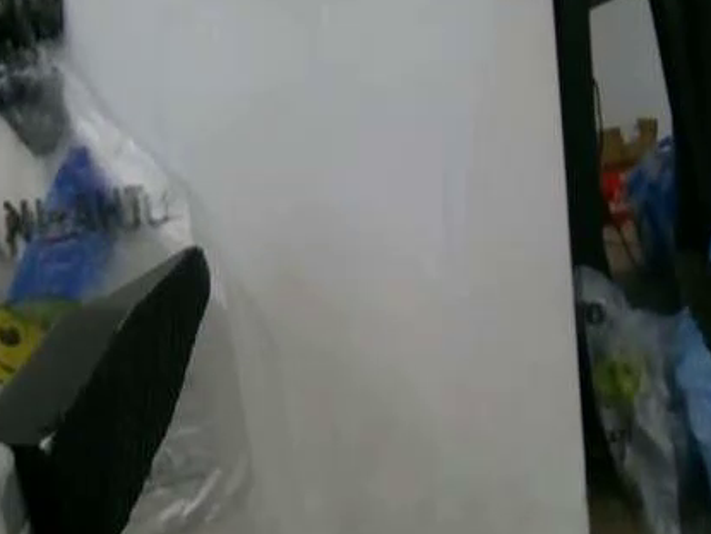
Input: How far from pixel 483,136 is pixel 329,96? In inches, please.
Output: 6.0 in
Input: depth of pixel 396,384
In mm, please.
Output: 565 mm
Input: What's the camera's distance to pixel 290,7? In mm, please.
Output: 527 mm
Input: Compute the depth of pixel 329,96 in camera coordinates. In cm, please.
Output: 53.5 cm
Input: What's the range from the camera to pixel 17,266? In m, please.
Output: 0.521 m
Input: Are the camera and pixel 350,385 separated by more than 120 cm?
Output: no
